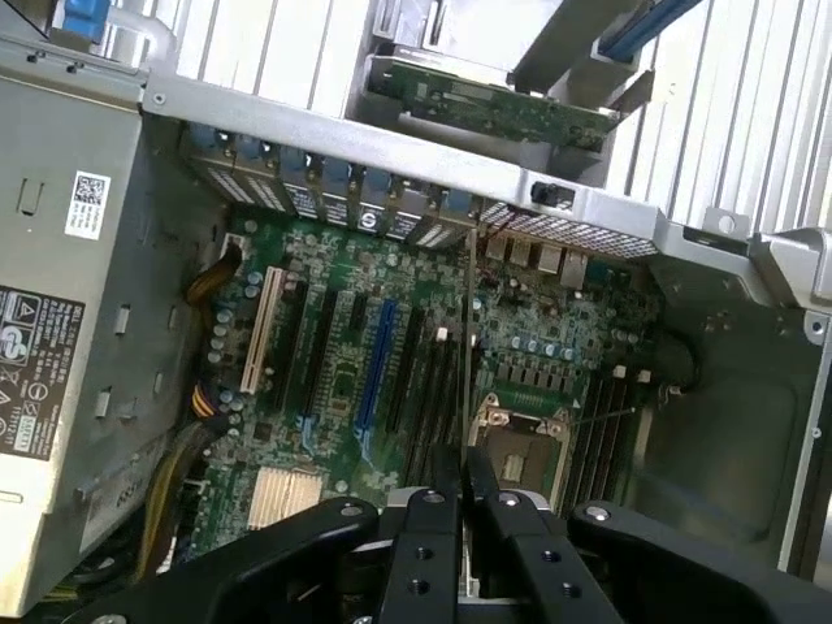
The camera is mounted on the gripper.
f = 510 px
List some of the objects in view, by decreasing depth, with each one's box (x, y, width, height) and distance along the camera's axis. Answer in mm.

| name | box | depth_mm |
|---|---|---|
| green motherboard | [187, 208, 473, 350] | 363 |
| green circuit board | [188, 208, 277, 348] | 350 |
| metal expansion slot cover | [240, 266, 45, 128] | 345 |
| green circuit board | [381, 60, 238, 92] | 335 |
| black yellow cable bundle | [191, 384, 26, 35] | 318 |
| black yellow cable bundle | [185, 243, 58, 85] | 288 |
| black yellow cable bundle | [134, 416, 95, 166] | 276 |
| black yellow cable bundle | [42, 584, 37, 19] | 272 |

